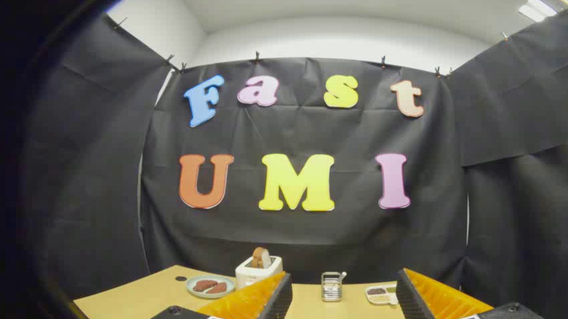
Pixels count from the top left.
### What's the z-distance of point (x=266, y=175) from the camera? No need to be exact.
Its depth is about 106 centimeters.

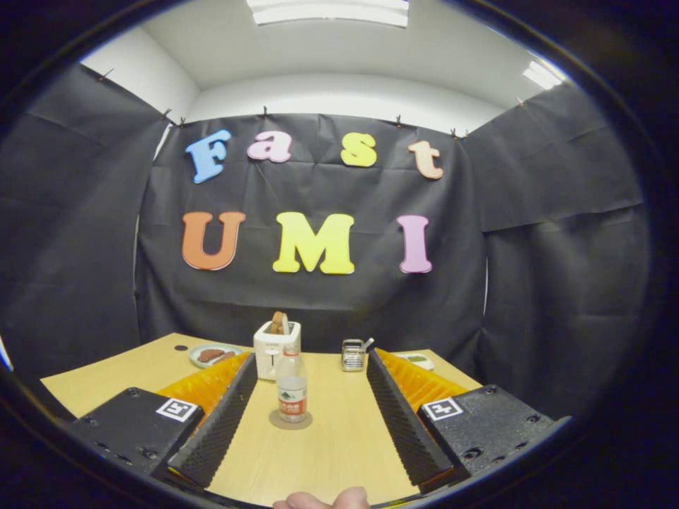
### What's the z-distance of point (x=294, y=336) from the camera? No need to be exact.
Its depth is about 61 centimeters.

